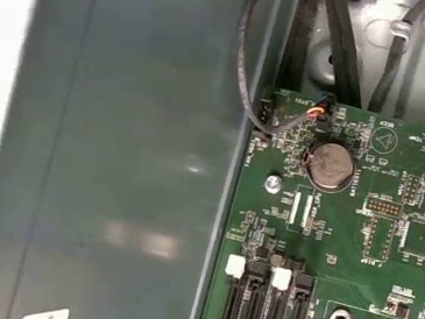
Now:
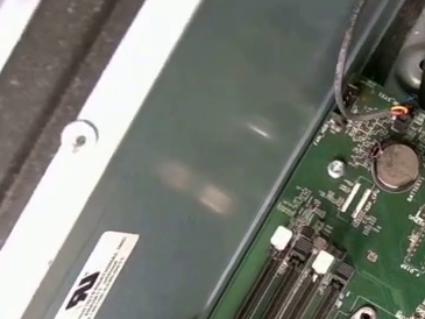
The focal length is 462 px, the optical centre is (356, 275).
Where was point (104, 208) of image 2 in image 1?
[10, 297]
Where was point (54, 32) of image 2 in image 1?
out of view
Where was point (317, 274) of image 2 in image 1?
[280, 291]
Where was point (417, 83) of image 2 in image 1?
[331, 79]
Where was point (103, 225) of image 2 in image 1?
[17, 313]
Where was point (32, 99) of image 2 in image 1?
out of view
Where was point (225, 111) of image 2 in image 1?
[122, 165]
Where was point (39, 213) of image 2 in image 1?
out of view
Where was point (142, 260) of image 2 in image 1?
out of view
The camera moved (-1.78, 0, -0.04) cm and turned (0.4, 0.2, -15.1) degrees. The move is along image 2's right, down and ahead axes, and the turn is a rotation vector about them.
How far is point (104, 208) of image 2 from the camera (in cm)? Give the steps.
Match in image 1: (10, 297)
Lens distortion: too large to triangulate
Depth by eye: about 9.2 cm
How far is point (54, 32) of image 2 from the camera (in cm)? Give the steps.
Match in image 1: out of view, so can't triangulate
Depth by eye: about 6.3 cm
